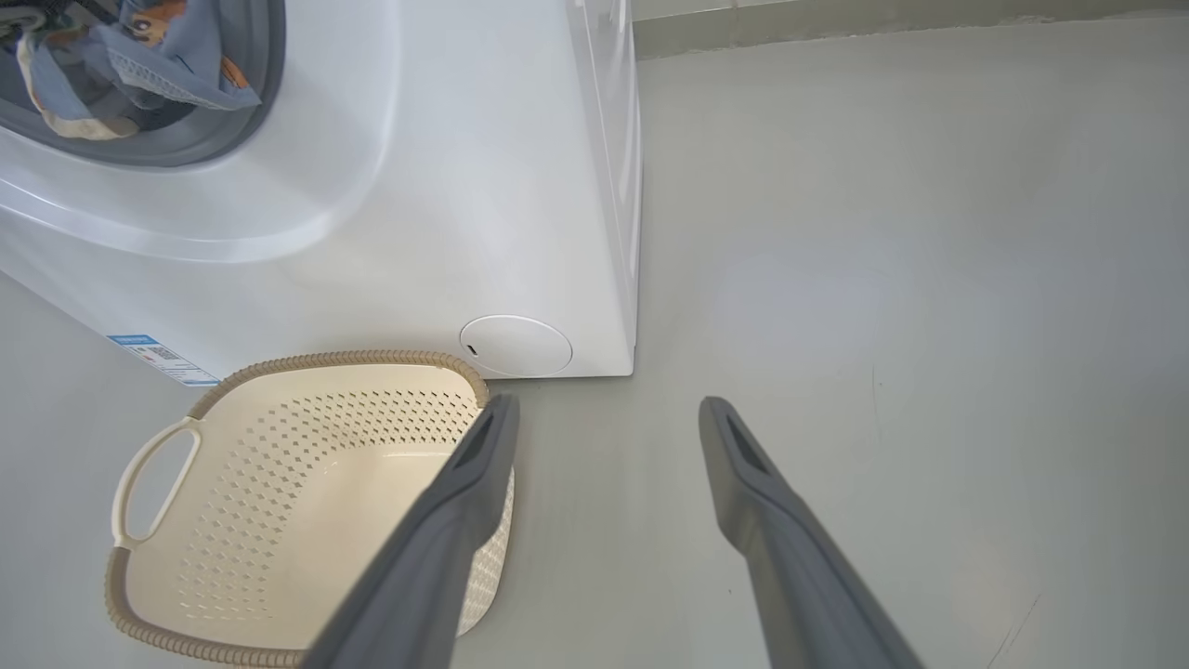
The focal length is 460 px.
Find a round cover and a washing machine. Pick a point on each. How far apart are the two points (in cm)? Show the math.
Round cover: at (516, 345), depth ≈ 41.3 cm
Washing machine: at (446, 186), depth ≈ 27.6 cm
Offset across the image ≈ 10.2 cm
Depth offset = 41.3 − 27.6 = 13.7 cm
Total distance = √(offset across the image² + depth offset²) = √(10.2² + 13.7²) = 17.1 cm
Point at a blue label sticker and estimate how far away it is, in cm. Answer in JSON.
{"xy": [152, 357], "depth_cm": 48.3}
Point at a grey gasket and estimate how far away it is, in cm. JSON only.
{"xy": [270, 66], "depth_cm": 24.2}
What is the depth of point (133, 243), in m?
0.341
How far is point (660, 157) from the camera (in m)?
0.651
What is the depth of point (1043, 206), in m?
0.485
